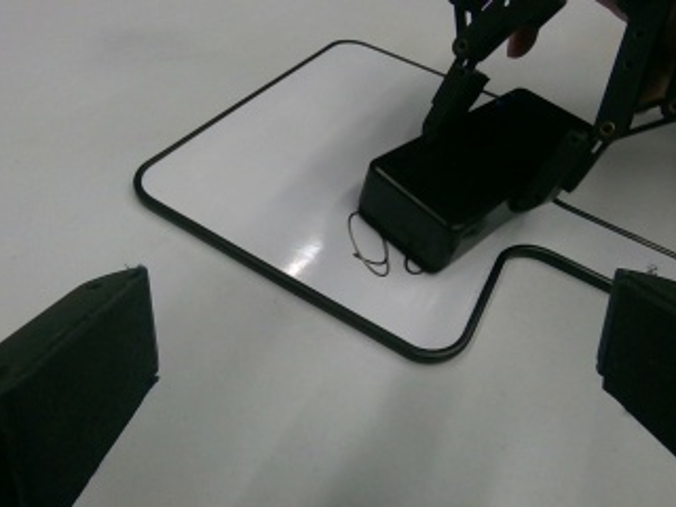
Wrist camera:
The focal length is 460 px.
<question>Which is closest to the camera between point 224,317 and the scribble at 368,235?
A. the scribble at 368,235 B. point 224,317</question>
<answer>B</answer>
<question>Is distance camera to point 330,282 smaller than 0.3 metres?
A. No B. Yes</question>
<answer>B</answer>
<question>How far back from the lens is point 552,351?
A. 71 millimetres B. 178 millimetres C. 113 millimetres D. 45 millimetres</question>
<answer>B</answer>
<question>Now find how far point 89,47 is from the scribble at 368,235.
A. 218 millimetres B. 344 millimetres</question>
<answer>A</answer>
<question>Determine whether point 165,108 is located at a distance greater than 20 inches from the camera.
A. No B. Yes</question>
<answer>A</answer>
